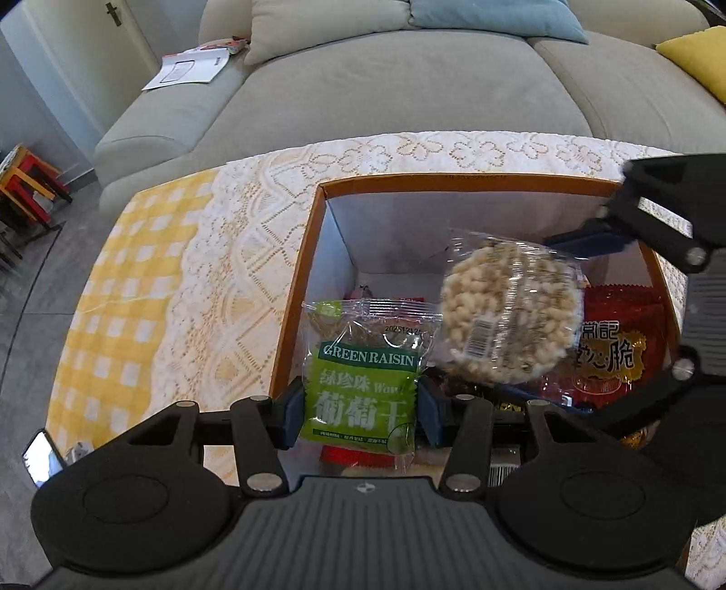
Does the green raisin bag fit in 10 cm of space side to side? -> yes
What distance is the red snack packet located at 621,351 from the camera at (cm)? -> It's roughly 14.9 cm from the lens.
